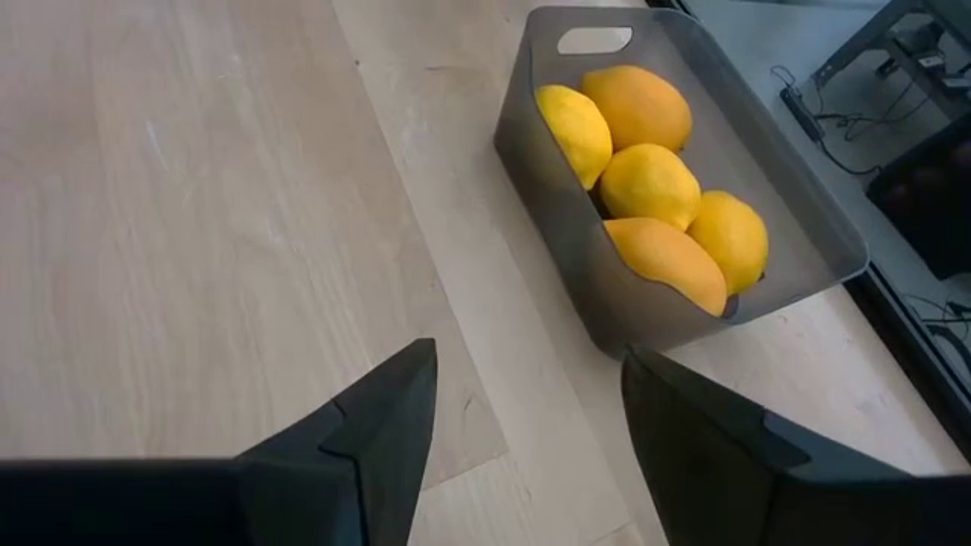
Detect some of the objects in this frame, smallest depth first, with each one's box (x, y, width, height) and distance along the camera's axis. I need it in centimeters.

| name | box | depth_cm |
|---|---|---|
| yellow lemon | [604, 218, 123, 97] | 24.2 |
| yellow lemon | [687, 191, 82, 105] | 27.4 |
| yellow lemon | [536, 85, 77, 105] | 27.5 |
| yellow lemon | [599, 144, 102, 87] | 27.6 |
| yellow lemon | [581, 65, 111, 87] | 29.7 |
| gray plastic basket | [495, 8, 373, 348] | 31.2 |
| black power adapter | [780, 85, 45, 58] | 215.5 |

